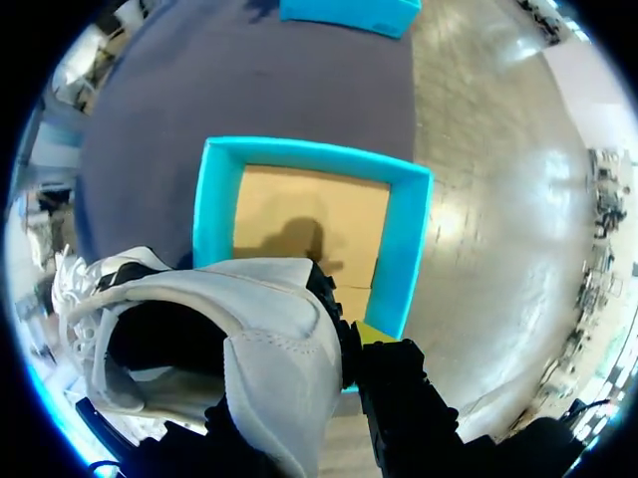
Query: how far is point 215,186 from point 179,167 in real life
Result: 17.4 cm
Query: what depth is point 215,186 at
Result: 24.9 cm
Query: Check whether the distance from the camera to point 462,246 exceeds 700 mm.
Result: yes
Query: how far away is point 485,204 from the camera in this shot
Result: 133.9 cm
